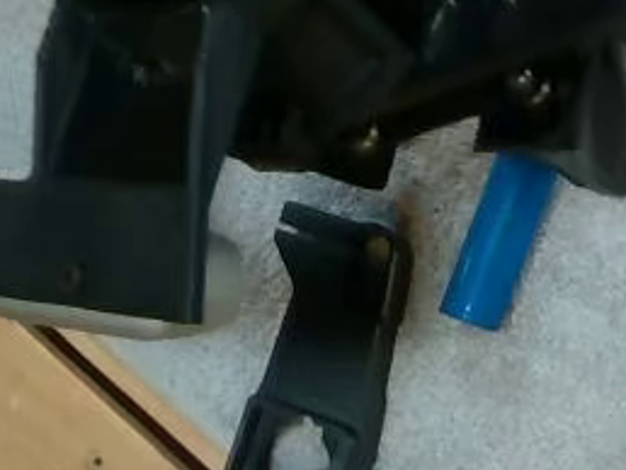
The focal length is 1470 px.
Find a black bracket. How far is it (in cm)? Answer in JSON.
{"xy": [326, 376], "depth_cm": 42.4}
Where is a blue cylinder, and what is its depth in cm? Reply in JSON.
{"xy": [520, 185], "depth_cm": 40.6}
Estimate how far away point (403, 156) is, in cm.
43.2
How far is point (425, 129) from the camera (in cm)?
32.8
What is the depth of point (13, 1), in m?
0.482
